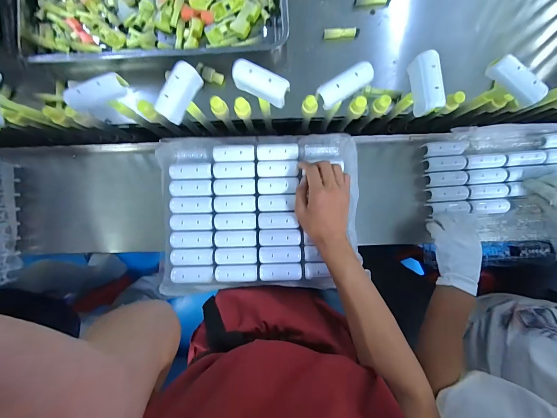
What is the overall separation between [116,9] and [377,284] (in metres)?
1.008

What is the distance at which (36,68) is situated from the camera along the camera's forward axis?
2.179 ft

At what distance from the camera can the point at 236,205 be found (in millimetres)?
513

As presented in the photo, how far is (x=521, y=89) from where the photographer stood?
0.377 m

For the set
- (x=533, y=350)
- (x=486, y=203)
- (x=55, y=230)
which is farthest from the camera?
(x=55, y=230)

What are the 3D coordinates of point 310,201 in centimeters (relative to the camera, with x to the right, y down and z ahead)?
(5.2, -1.3, 46.4)

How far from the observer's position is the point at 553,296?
24.99 inches

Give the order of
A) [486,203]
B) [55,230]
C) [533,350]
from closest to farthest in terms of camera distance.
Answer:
[533,350] → [486,203] → [55,230]

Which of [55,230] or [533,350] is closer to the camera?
[533,350]

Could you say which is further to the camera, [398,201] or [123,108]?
[398,201]

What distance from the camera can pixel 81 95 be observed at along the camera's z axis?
0.379 meters

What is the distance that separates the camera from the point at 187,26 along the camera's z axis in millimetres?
632

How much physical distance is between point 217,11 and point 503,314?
0.882m

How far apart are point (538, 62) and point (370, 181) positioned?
1.638 ft

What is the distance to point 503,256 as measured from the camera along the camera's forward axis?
577mm

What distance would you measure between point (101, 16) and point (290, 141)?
54.1 cm

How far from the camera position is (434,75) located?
14.48 inches

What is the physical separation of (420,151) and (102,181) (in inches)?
27.97

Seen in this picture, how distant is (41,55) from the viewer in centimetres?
61.8

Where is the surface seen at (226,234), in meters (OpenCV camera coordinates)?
(-0.095, 0.047, 0.512)

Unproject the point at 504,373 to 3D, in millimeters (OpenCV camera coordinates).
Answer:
(392, 285, 486)

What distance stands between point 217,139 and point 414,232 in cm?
47.2

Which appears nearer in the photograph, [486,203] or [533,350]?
[533,350]
